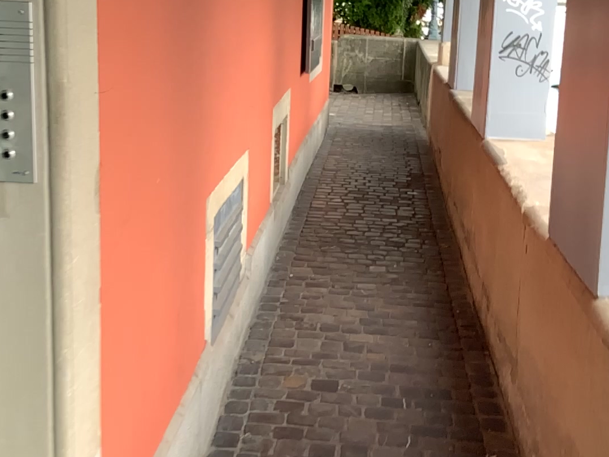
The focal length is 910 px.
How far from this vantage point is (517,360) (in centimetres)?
297

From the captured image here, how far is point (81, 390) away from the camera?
157 cm

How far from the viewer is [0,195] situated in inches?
56.8

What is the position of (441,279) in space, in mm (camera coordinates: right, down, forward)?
(671, 252, 4444)

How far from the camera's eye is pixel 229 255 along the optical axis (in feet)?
10.7

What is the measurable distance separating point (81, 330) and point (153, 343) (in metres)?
0.50

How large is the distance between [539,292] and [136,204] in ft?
4.46

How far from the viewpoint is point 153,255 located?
201 centimetres

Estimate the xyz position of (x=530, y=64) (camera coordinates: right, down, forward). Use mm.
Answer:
(1037, -754, 4108)

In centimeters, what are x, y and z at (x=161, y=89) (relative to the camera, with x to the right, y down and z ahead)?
(-32, -31, 202)

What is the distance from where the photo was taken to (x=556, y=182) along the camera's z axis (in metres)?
2.44

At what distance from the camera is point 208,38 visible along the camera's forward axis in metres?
2.58

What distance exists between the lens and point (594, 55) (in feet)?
6.85

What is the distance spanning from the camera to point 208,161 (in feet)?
8.90
